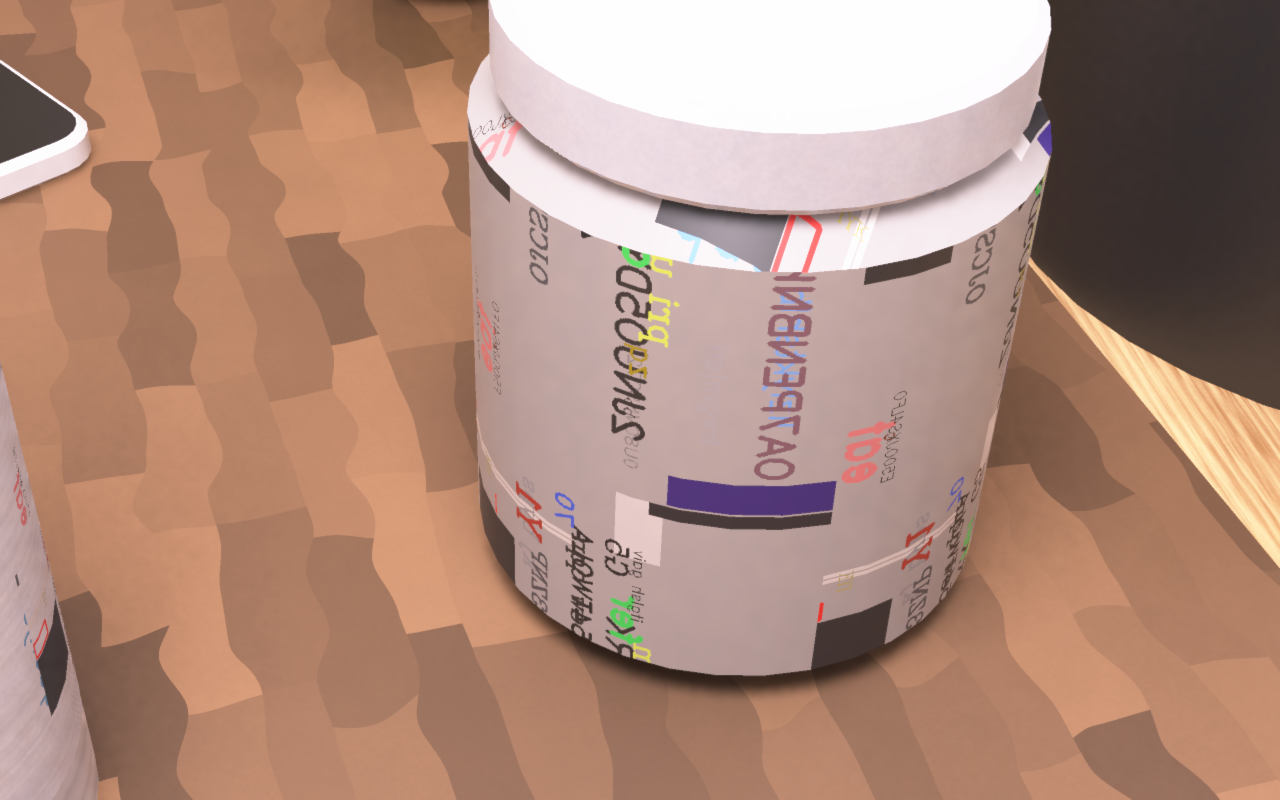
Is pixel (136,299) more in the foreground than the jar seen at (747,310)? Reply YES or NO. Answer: NO
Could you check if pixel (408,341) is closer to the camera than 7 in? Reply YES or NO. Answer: NO
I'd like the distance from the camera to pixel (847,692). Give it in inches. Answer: 10.9 in
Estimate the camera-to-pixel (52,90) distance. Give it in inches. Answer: 16.2 in
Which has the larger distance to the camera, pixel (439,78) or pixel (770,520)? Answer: pixel (439,78)
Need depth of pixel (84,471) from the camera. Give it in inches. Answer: 12.2 in
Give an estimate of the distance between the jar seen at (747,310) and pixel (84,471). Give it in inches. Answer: 5.5 in
